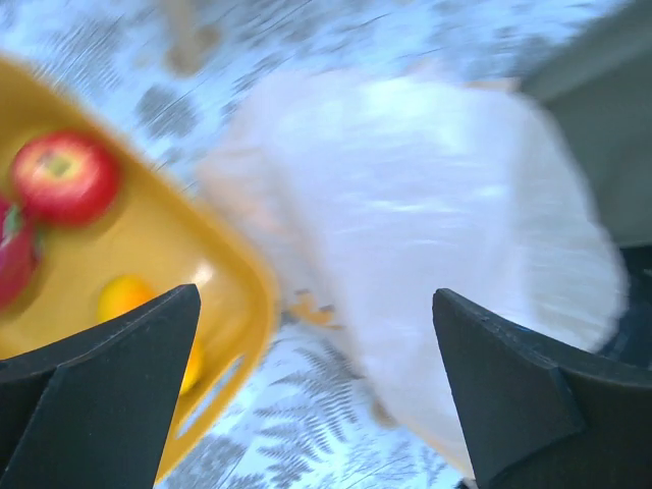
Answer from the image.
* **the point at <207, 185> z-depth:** 28.0cm
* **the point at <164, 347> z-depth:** 11.8cm
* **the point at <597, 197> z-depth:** 41.3cm
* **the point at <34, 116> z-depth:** 34.6cm
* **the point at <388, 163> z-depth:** 23.1cm
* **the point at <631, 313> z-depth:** 49.5cm
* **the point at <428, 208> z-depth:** 23.6cm
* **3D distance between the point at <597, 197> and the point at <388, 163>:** 31.1cm
